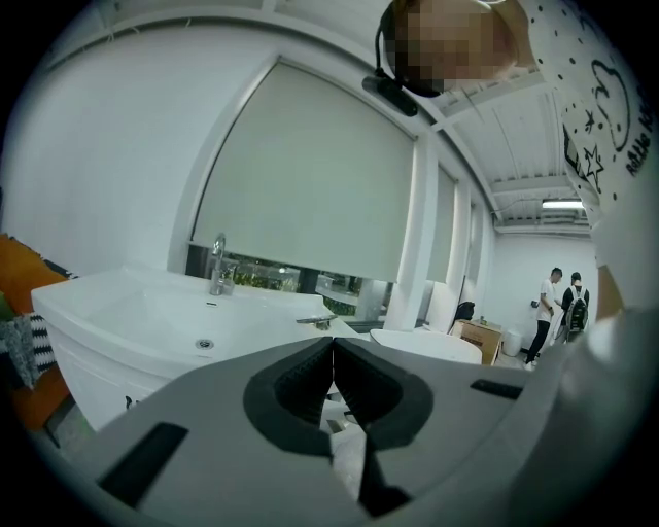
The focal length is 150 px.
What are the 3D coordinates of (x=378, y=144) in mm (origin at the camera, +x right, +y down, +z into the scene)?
(399, -997, 1120)

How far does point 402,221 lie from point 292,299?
1126mm

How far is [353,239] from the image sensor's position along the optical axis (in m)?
1.088

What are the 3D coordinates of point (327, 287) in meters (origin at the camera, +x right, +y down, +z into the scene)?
(-0.035, 0.258, 1.499)

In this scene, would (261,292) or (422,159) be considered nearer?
(261,292)

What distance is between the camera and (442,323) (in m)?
1.715

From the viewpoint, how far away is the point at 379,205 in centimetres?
116.8

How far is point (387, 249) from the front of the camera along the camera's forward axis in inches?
49.01

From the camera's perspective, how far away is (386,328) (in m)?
1.330

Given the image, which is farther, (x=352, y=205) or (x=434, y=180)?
(x=434, y=180)

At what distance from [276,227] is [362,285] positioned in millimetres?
1162

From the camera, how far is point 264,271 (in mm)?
1088

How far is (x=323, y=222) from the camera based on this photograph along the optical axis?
0.980m

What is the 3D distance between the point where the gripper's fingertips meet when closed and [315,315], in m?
0.608

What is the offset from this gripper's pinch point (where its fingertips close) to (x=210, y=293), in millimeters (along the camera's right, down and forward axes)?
(-503, 81, 428)

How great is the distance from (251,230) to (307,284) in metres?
0.488

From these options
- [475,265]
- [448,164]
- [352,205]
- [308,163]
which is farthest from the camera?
[475,265]

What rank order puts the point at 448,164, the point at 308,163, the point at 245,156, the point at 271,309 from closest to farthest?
the point at 271,309
the point at 245,156
the point at 308,163
the point at 448,164

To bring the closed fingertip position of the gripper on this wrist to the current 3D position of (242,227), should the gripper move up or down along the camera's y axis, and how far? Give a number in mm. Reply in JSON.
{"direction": "up", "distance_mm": 235}

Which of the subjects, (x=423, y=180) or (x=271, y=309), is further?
(x=423, y=180)

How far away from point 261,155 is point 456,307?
252.7 cm

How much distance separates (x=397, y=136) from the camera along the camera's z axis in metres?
1.221

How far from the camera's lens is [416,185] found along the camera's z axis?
1298mm

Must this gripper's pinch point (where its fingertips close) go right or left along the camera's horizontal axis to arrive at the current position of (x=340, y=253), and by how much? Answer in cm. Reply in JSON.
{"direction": "right", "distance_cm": 5.1}

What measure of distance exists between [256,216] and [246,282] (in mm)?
512

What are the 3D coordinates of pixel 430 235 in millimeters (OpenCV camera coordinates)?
(901, -237, 1269)

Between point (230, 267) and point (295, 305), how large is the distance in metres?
0.629
